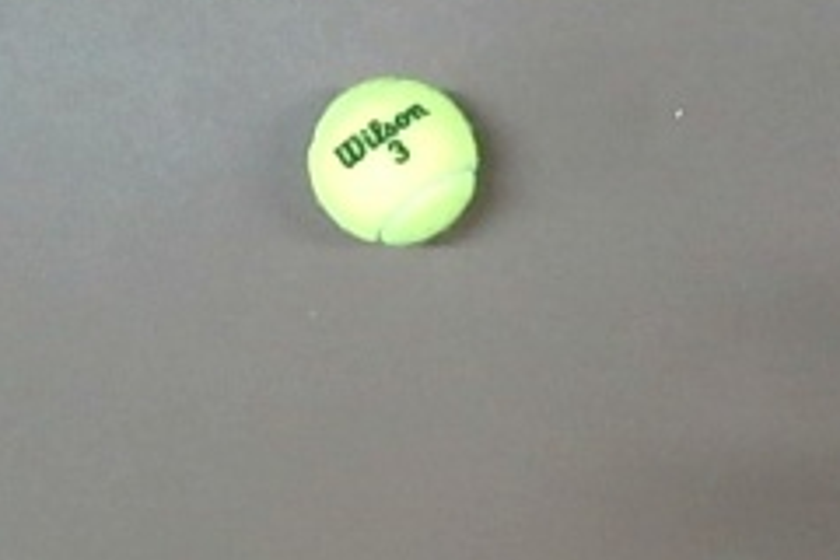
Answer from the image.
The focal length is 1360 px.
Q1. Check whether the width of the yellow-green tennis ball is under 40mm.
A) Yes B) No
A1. B) No

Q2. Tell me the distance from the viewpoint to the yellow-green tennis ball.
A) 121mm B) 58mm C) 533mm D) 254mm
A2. C) 533mm

